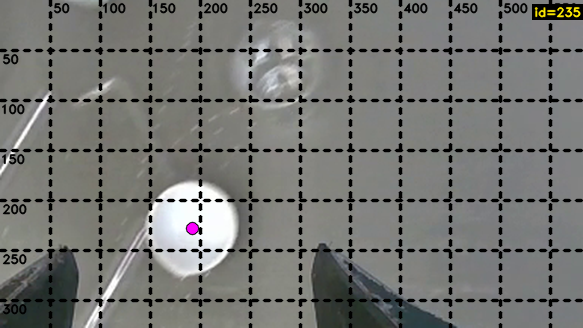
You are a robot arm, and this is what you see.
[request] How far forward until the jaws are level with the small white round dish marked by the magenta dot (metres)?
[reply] Still 0.172 meters.
